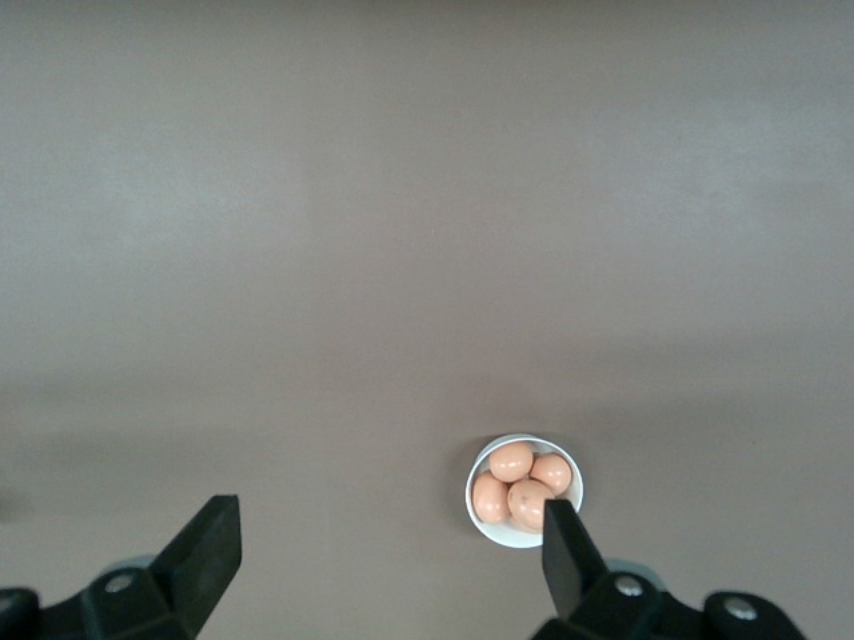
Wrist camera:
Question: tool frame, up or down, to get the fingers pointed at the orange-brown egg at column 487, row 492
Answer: You'd move down.

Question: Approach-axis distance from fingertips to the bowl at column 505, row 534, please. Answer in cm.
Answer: 33.8 centimetres or so.

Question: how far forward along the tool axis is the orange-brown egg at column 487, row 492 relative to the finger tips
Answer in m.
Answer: The orange-brown egg at column 487, row 492 is 0.337 metres ahead.

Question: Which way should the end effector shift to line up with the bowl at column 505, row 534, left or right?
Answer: Looks like right.

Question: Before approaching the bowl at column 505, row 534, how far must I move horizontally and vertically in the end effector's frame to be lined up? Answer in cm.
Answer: It's 9.0 centimetres right and 19.6 centimetres down.

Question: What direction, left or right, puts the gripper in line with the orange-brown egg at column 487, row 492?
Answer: Confirmed: right.

